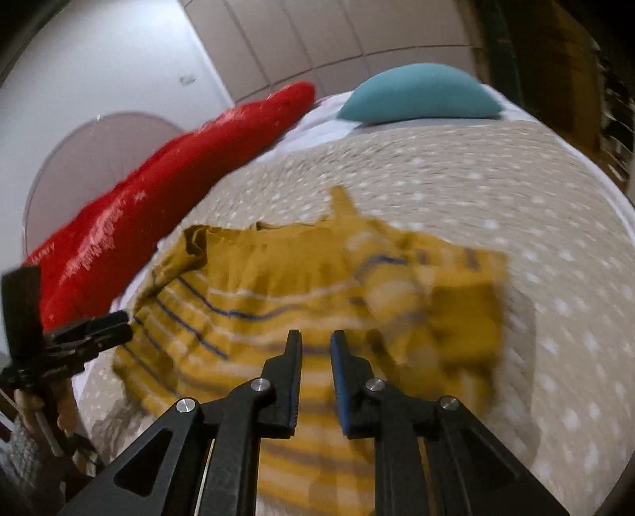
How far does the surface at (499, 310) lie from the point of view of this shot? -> 13.7 cm, roughly.
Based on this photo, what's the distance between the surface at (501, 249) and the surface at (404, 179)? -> The distance is about 17.6 cm.
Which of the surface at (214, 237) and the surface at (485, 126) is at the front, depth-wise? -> The surface at (214, 237), it seems.
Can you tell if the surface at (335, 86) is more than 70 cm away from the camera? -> yep
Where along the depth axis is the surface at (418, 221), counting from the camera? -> Depth: 24.8 cm.
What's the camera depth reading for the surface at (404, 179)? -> Approximately 31.0 cm.
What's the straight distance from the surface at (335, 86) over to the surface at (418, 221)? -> Close to 193.4 cm.
